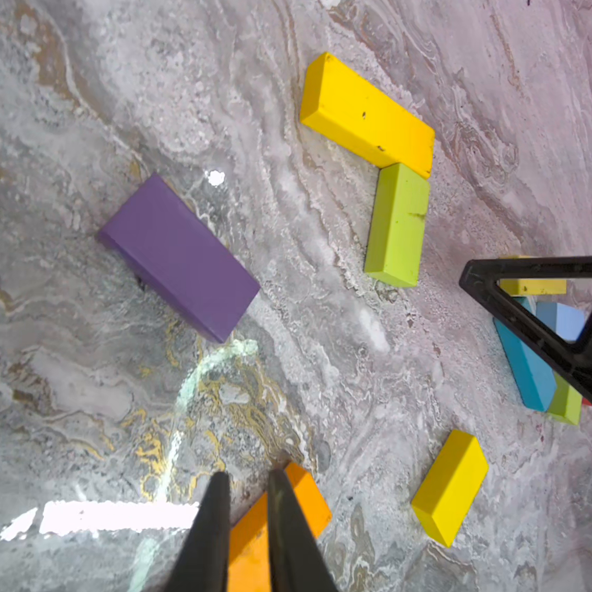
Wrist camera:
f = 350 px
### What distance is the orange block at pixel (248, 539) from the robot's fingertips (m)? A rough figure will do.
0.07 m

### What distance is the purple block at pixel (171, 249) from the robot's fingertips (m)? A rough figure will do.
0.08 m

### What distance is the lime green block at pixel (397, 212) from the robot's fingertips (m)? A rough figure will do.
0.16 m

### What distance is the yellow block at pixel (349, 110) from the robot's fingertips (m)? A rough figure will do.
0.16 m

